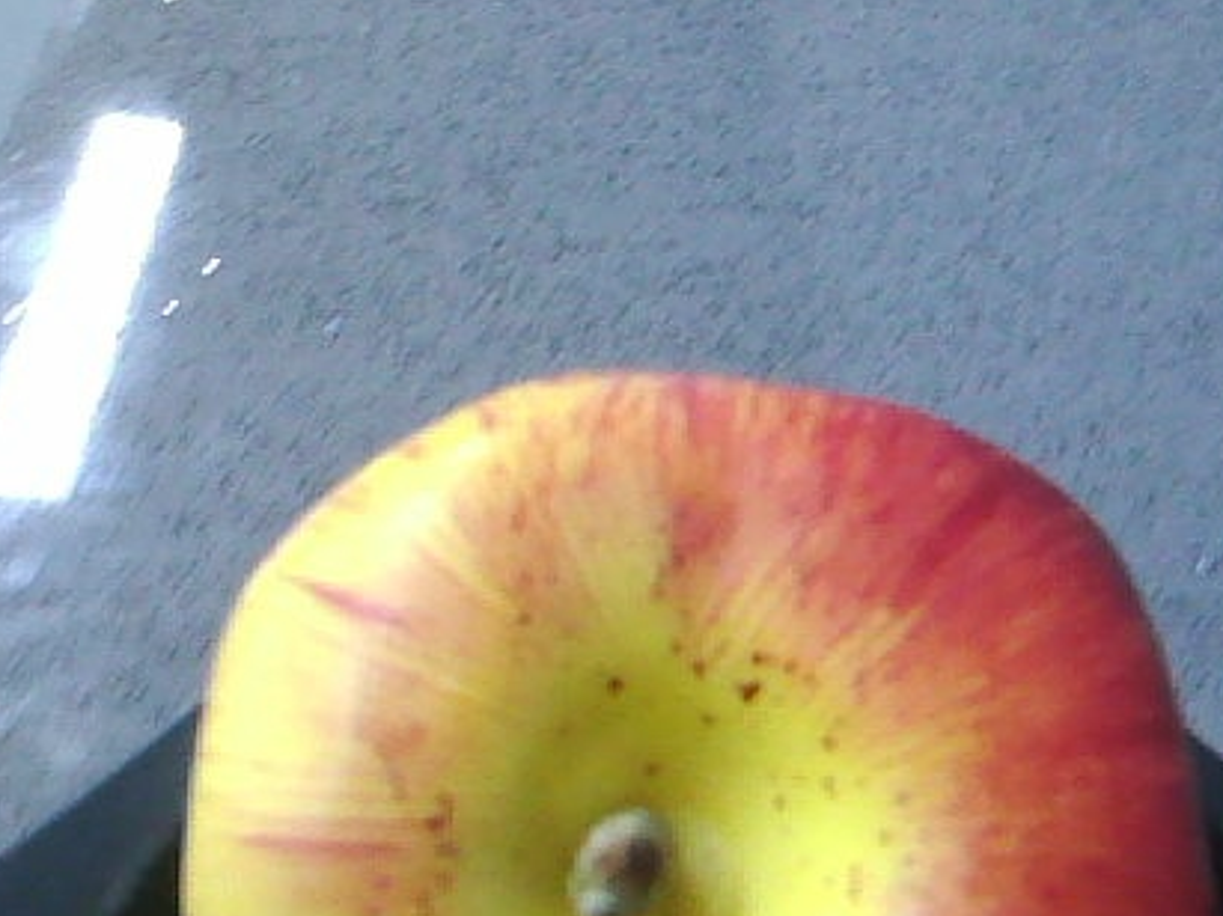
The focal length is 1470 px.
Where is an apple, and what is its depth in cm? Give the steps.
Location: (691, 801)
Opposite edges: (194, 776), (1191, 776)
Size in the image = 1191 - 194 = 997 px
Real size ≈ 5.7 cm
Depth = focal length × real size / size in the image = 1470 × 5.7 / 997 = 8.4 cm
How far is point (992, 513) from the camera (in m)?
0.089
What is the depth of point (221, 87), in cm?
55.5
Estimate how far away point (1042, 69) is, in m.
0.596
